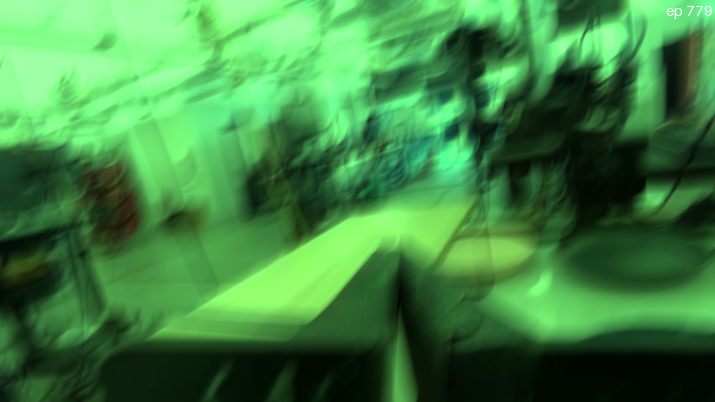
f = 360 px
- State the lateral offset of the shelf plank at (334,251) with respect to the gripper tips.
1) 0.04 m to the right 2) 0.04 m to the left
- 2)
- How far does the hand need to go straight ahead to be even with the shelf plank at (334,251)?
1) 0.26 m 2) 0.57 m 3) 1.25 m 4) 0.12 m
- 1)
